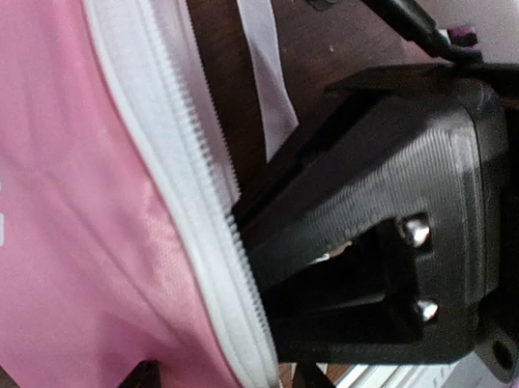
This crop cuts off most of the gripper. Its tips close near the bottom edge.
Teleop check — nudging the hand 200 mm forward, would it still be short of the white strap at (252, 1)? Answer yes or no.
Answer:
No
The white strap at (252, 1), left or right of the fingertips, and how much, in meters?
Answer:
Right: 0.011 m
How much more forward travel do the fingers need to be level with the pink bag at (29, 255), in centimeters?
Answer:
1.6 cm
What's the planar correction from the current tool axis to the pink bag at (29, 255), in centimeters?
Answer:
Left: 6.5 cm; up: 3.4 cm
